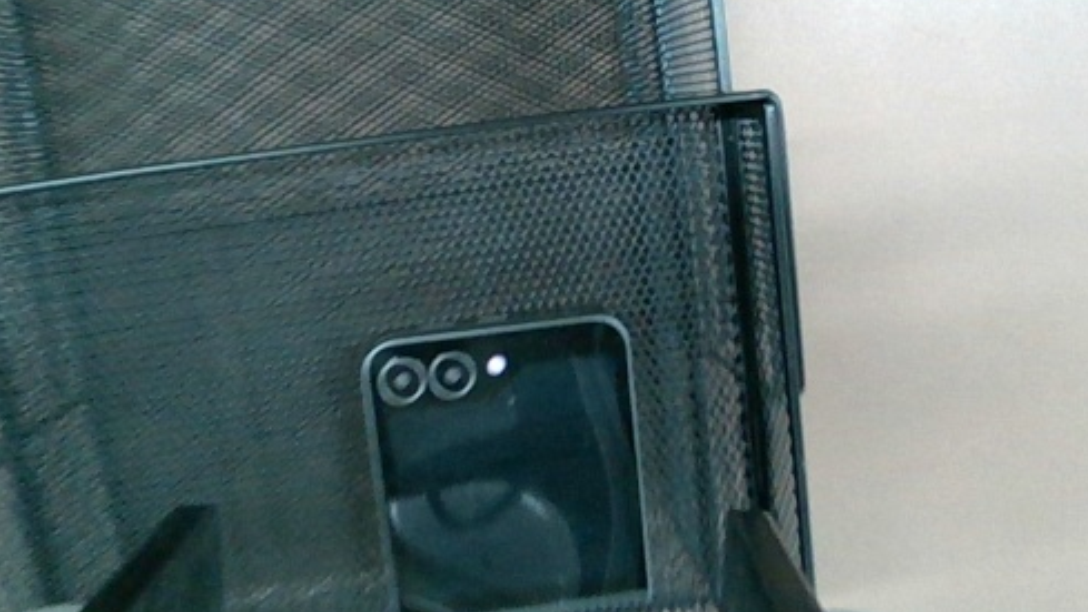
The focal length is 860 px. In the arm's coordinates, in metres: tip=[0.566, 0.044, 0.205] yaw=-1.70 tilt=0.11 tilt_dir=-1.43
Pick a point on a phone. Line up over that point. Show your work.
Phone: at (499, 426)
Going straight down, the gripper lands at: (468, 424)
Gap right in the image ≈ 0.008 m
Gap up in the image ≈ -0.001 m
Image right, in the arm's axes = (cos(yaw), sin(yaw)) = (cos(-1.70), sin(-1.70)) = (-0.129, -0.992)
Image up, in the arm's axes = (-sin(yaw), cos(yaw)) = (0.992, -0.129)
Move = gap right × image right + gap up × image up = 0.008 × (-0.129, -0.992) + (-0.001) × (0.992, -0.129) = (-0.002, -0.008) m
Target = tip + move = (0.566, 0.044) + (-0.002, -0.008) = (0.564, 0.036) m
Distance to move = √((-0.002)² + (-0.008)²) = 0.008 m
Lined up already (within 0.02 m)? 0.008 < 0.02, so yes
